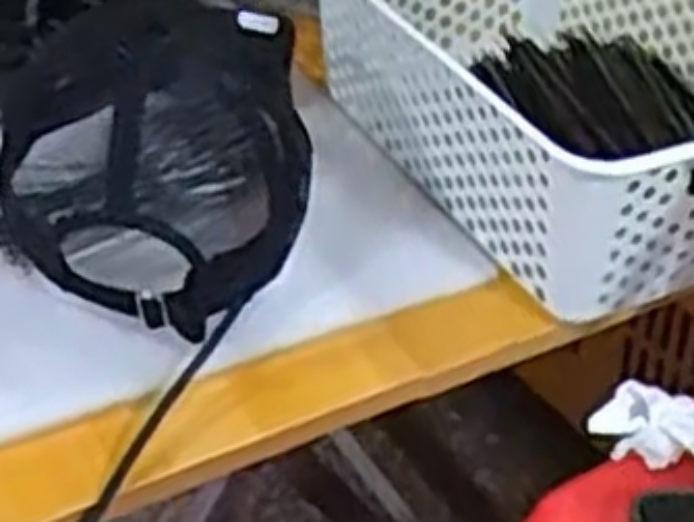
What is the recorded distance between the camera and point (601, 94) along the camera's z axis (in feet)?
2.88

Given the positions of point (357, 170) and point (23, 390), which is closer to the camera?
point (23, 390)

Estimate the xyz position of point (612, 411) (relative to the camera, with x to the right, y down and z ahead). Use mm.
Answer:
(130, 73, 695)

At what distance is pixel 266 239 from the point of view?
28.30 inches

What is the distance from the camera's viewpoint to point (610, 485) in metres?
0.71

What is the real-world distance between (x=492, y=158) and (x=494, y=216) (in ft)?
0.13

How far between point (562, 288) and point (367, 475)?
1.980ft

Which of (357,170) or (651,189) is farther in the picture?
(357,170)

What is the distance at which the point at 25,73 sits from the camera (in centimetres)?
82.3

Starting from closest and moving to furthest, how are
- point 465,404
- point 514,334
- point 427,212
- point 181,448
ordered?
point 181,448 < point 514,334 < point 427,212 < point 465,404

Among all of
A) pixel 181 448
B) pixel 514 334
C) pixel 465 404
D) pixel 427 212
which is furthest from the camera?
pixel 465 404

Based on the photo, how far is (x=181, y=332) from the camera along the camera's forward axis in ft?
2.21

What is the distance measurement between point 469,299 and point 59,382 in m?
0.22

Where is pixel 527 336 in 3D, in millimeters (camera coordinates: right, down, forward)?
(94, 39, 738)

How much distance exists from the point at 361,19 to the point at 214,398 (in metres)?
0.27

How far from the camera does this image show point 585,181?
67.7 cm

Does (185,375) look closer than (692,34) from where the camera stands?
Yes

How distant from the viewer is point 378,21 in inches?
32.92

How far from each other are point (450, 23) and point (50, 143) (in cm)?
28.4

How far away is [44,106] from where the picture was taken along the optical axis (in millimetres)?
813

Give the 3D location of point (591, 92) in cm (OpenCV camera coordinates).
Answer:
(15.5, -10.7, 88.6)

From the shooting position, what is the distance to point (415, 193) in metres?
0.83

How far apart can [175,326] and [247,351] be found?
49 mm
